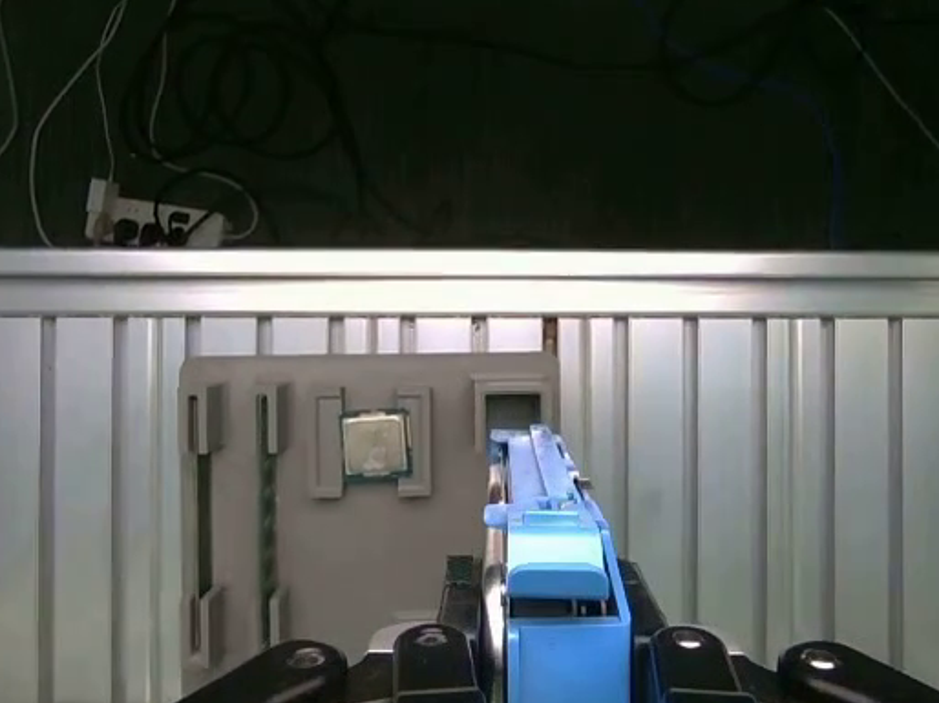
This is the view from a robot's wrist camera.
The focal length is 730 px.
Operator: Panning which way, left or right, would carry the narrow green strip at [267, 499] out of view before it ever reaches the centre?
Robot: Right.
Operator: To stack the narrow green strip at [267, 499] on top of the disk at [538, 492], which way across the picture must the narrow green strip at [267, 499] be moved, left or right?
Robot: Right.
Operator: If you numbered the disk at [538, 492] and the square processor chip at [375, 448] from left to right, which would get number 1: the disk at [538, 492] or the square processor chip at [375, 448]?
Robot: The square processor chip.
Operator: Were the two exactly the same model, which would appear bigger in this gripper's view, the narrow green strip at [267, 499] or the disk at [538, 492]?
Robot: The disk.
